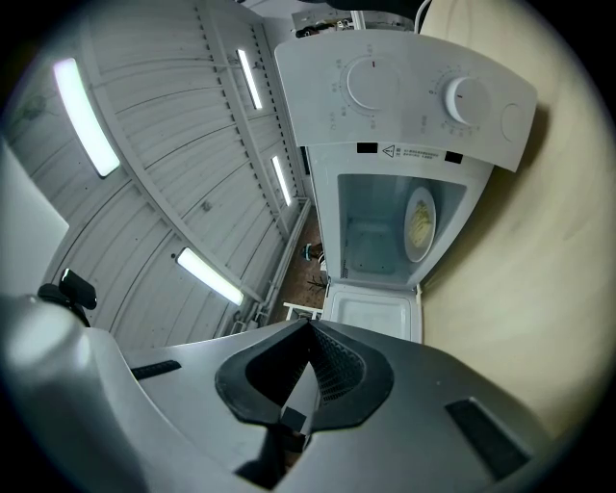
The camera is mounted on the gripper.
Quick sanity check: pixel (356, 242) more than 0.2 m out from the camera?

Yep.

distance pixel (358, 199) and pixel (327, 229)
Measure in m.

About 0.282 m.

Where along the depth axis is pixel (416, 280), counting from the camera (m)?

About 0.325 m.

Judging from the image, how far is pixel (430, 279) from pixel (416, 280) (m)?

About 0.039 m.

